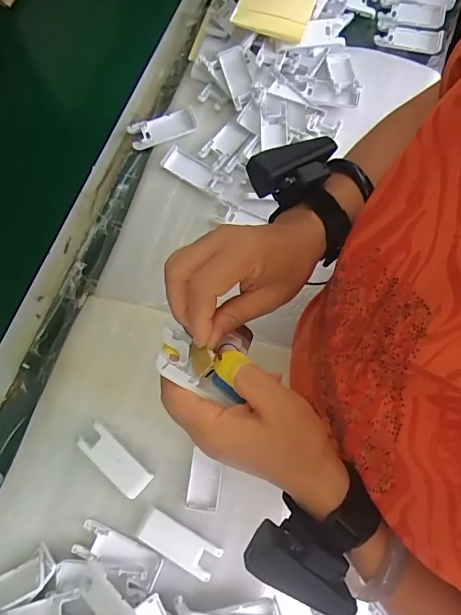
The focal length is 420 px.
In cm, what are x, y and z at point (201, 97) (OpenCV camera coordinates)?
(-4.5, -32.1, 64.5)

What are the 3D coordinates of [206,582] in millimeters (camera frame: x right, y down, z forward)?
(-28, 321, 493)

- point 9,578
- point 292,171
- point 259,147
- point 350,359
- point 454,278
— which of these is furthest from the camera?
point 259,147

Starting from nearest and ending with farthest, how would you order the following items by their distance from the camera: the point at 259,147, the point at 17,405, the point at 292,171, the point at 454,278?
the point at 454,278 → the point at 292,171 → the point at 17,405 → the point at 259,147

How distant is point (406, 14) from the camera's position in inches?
27.35

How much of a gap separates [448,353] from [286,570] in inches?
6.50

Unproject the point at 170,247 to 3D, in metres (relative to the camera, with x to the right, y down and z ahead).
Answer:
(-0.086, -0.086, 0.598)

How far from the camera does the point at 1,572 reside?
19.82 inches

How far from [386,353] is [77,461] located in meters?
0.434

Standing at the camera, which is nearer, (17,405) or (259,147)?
(17,405)

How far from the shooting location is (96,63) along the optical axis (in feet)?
3.186

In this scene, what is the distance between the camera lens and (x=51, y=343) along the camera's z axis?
57.8cm

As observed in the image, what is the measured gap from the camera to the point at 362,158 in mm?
385

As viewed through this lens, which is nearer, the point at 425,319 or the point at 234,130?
the point at 425,319

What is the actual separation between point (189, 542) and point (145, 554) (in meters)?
0.055

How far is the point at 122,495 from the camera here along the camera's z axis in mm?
522

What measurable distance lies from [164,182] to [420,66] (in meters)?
0.445

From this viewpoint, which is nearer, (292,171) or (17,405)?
(292,171)

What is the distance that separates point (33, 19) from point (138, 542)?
0.990 metres

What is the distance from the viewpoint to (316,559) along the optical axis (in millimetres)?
257

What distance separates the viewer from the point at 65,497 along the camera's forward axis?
52.9 cm

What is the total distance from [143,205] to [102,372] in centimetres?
24.8

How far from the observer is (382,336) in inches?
10.52
